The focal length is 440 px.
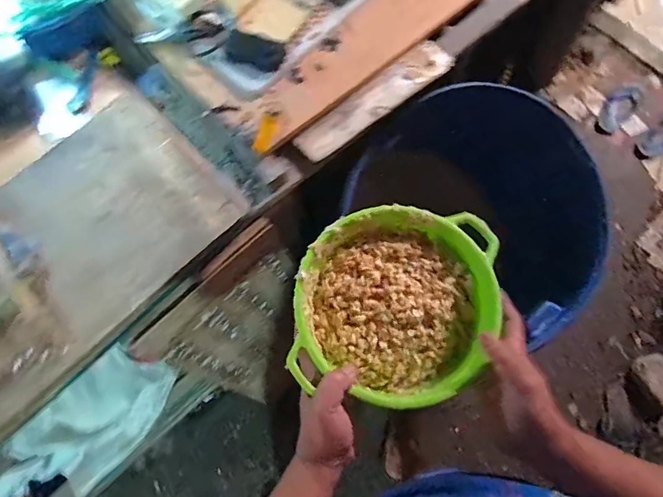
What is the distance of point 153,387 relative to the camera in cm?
121.2

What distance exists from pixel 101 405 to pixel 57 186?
65.3cm

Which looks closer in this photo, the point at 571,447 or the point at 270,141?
the point at 571,447

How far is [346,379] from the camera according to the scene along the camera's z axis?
1.369 ft

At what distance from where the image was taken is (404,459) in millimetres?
1234

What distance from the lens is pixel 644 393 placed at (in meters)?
1.361

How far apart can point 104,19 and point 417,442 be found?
50.56 inches

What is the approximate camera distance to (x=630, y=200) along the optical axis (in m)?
1.615

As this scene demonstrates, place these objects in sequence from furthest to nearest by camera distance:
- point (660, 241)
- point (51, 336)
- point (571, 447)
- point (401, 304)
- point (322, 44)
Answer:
point (660, 241), point (322, 44), point (51, 336), point (401, 304), point (571, 447)

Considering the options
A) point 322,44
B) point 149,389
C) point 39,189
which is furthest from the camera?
point 149,389

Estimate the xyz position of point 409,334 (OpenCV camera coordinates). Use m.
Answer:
(0.084, 0.094, 0.486)

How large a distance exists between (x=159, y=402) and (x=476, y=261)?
3.575 ft

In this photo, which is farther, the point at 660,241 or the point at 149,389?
the point at 660,241

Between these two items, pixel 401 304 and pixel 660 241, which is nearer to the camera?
pixel 401 304

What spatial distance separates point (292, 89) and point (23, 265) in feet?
1.637

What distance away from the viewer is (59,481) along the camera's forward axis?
1.221 m

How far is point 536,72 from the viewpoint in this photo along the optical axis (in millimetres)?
1675

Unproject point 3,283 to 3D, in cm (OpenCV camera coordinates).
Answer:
(-46.0, 4.9, 60.7)

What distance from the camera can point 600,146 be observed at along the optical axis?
5.572ft

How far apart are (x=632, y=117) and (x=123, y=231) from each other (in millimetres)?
1859

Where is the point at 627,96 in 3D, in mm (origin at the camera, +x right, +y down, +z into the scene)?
(1138, -588, 1736)

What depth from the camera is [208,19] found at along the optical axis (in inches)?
30.86

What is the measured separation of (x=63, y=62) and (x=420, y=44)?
673 millimetres
